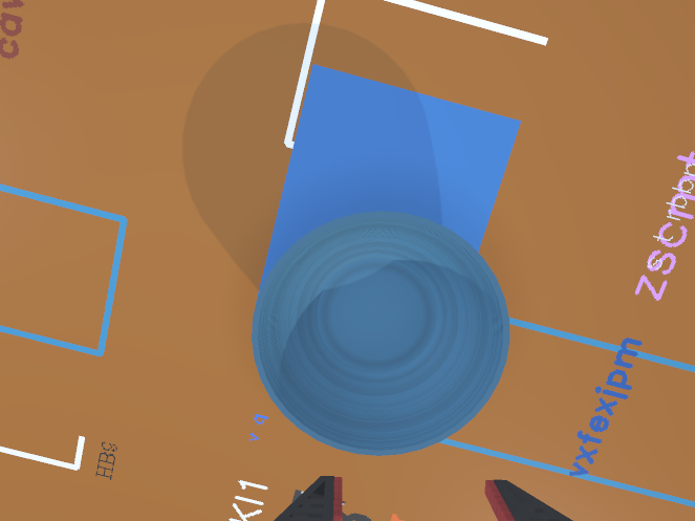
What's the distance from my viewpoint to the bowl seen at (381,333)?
28.4cm
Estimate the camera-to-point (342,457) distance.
30.4cm
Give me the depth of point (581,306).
28.5cm
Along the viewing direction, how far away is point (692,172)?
27.0cm
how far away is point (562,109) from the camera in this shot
26.4cm
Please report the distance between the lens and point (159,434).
30.2cm
